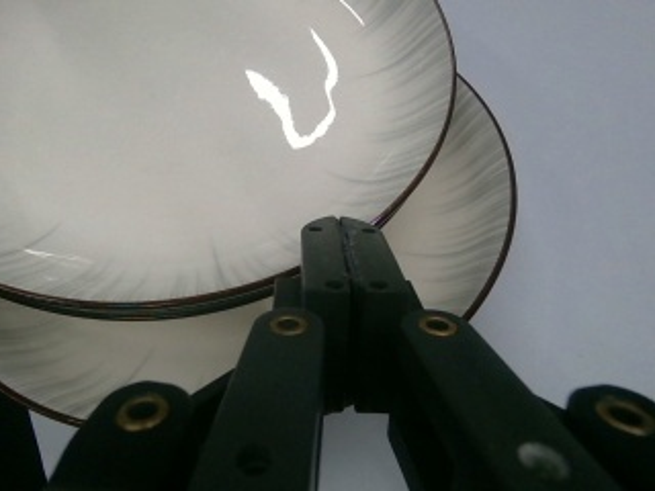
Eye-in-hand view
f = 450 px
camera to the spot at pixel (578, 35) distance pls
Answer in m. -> 0.245 m.
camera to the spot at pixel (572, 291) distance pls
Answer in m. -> 0.152 m.
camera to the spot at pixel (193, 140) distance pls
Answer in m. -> 0.175 m.
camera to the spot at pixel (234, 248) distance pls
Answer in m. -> 0.150 m.
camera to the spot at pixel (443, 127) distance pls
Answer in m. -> 0.152 m.
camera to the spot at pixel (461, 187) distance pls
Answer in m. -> 0.151 m.
